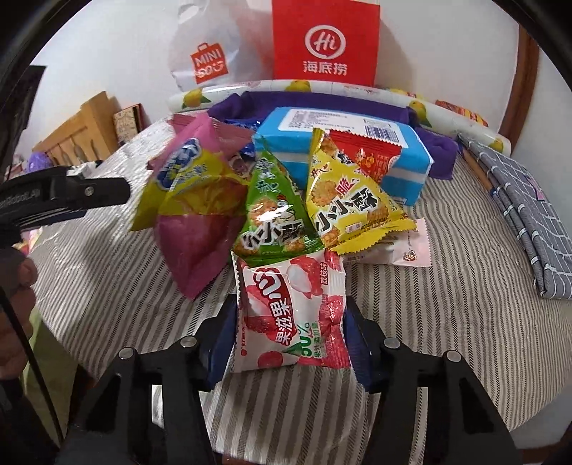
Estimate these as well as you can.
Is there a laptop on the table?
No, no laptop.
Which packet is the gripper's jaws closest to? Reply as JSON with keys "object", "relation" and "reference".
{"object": "pink-and-white lychee packet", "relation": "between", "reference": "gripper jaws"}
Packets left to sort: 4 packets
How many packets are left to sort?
There are 4 packets left to sort.
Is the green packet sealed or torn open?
The green packet looks sealed.
Would you say the green packet located at column 275, row 218 or the blue box located at column 286, row 142 is farther from the camera?
Between the blue box located at column 286, row 142 and the green packet located at column 275, row 218, the one that lies farther from the camera is the blue box.
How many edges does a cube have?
Twelve edges.
The pink-and-white lychee candy packet located at column 290, row 315 closer than 5.2 centimetres to the lens?
No
How far back from the lens is the pink-and-yellow bag located at column 193, row 200? Give it in cm.
The scene depth at the pink-and-yellow bag located at column 193, row 200 is 12.4 centimetres.
